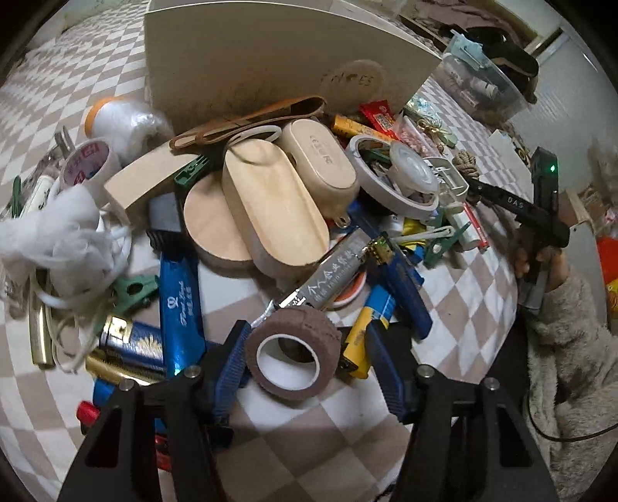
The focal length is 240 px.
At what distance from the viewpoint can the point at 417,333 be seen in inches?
6.03

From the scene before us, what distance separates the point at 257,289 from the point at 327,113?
0.186 metres

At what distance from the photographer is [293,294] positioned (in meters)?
0.126

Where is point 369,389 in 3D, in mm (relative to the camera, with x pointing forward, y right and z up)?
(135, 41, -81)

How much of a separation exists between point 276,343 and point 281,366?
0.012 meters

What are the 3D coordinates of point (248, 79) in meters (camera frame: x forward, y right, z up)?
(0.139, -0.046, 0.144)

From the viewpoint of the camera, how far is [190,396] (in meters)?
0.061

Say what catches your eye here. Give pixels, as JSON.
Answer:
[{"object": "brown ring-shaped tape roll", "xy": [293, 357]}]

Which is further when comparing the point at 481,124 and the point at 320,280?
the point at 481,124

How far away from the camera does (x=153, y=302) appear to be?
11.3cm

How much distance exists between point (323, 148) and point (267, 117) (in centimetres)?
4.2

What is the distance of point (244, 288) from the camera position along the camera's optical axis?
0.135m

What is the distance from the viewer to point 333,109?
20.8 cm

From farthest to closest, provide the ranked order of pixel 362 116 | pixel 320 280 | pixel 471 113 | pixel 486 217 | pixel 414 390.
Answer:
1. pixel 471 113
2. pixel 486 217
3. pixel 362 116
4. pixel 320 280
5. pixel 414 390

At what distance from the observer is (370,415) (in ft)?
0.419

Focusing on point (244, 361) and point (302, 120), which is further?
point (302, 120)

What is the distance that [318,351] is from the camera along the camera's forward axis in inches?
3.65
